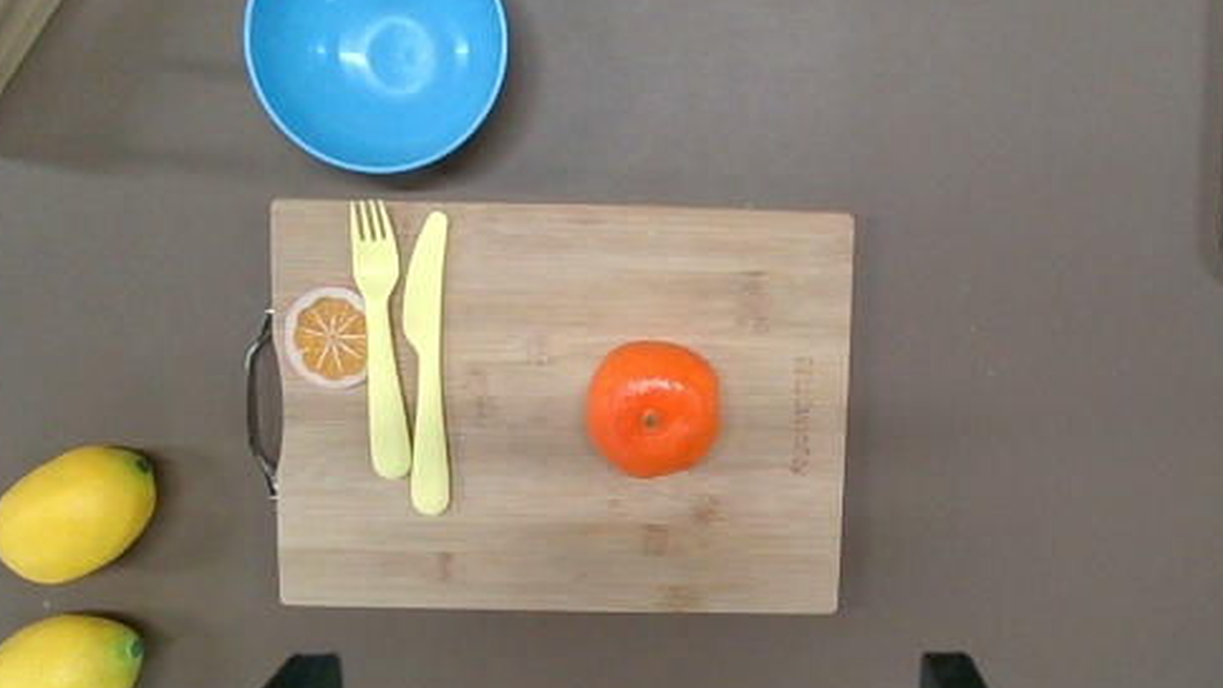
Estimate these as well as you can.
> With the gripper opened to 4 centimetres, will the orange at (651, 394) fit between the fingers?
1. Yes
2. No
2
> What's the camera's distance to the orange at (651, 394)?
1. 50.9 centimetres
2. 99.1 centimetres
1
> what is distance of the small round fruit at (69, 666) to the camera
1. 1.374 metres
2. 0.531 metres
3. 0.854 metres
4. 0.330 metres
2
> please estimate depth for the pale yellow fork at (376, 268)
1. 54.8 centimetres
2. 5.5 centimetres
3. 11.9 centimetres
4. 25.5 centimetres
1
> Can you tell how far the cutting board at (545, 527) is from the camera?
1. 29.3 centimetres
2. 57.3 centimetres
2
